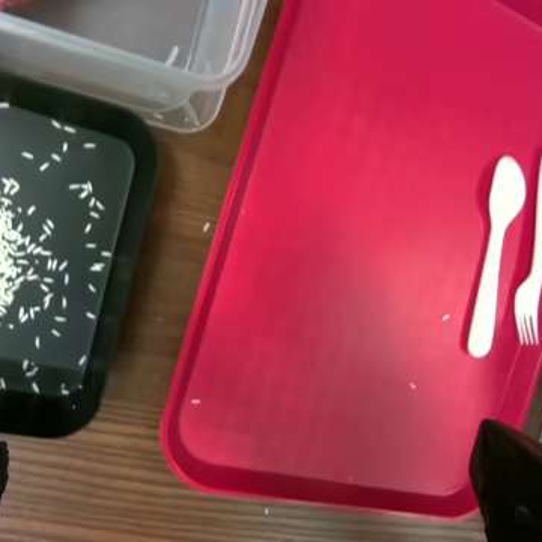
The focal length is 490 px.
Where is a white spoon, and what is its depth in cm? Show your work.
Position in the image: (506, 197)
Endpoints: (475, 355), (514, 161)
Apparent size = √((514 - 475)² + (355 - 161)²) = 198 px
Physical size ≈ 15.6 cm
Distance from the camera = focal length × physical size / apparent size = 490 × 15.6 / 198 = 38.6 cm
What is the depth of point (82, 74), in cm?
25.6
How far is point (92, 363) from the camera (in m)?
0.30
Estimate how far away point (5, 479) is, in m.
0.10
